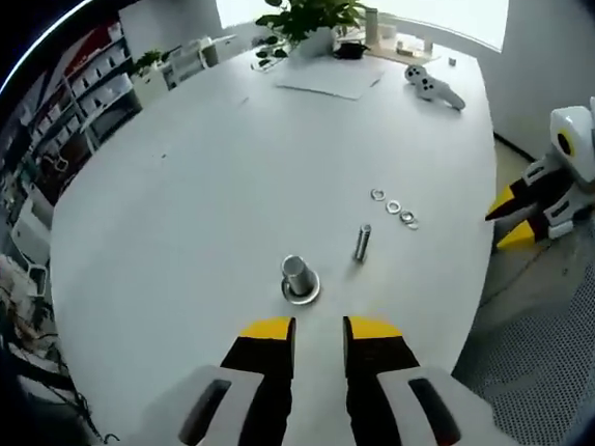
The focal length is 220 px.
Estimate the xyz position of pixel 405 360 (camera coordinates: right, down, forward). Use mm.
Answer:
(39, 52, 63)

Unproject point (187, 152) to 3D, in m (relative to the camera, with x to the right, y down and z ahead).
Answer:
(-0.227, -0.140, 0.390)

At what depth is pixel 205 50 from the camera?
2001 mm

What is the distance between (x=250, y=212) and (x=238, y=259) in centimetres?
6.7

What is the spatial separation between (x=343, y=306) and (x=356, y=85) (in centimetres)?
51.6

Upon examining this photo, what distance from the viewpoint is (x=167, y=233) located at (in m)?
0.28

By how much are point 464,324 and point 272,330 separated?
207 mm

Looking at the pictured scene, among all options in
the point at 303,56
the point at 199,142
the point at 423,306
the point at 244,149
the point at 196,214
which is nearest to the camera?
the point at 423,306

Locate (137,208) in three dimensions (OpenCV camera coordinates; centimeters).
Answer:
(-29.9, -2.4, 32.7)

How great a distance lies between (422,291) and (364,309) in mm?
65

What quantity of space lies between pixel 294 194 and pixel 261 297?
138 mm

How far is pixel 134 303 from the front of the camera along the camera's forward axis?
0.745 ft

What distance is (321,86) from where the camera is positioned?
0.48 metres

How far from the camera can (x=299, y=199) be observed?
0.28 meters

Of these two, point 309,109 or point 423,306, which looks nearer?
point 423,306

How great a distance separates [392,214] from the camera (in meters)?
0.25

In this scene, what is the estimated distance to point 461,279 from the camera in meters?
0.19

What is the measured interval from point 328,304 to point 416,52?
117.7cm

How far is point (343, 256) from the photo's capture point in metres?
0.23

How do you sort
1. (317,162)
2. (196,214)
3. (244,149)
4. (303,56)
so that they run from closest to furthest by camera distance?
1. (196,214)
2. (317,162)
3. (244,149)
4. (303,56)

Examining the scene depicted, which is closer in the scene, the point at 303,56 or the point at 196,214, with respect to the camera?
the point at 196,214

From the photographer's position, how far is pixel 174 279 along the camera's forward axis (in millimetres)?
241

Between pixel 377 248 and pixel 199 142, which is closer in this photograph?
pixel 377 248
